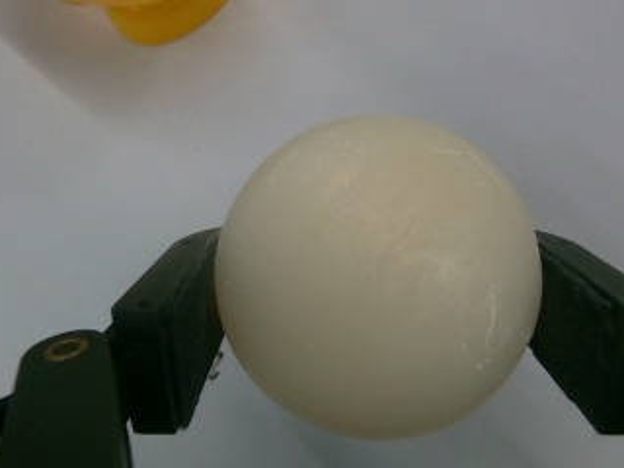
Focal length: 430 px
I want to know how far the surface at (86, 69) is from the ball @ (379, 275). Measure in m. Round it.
Roughly 0.17 m.
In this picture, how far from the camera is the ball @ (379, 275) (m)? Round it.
Roughly 0.07 m.
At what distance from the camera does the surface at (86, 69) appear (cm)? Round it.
Roughly 18 cm.
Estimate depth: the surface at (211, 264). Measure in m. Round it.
Roughly 0.09 m.
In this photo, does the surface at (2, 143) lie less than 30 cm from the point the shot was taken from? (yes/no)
Yes.
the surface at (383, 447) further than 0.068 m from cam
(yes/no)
Yes.
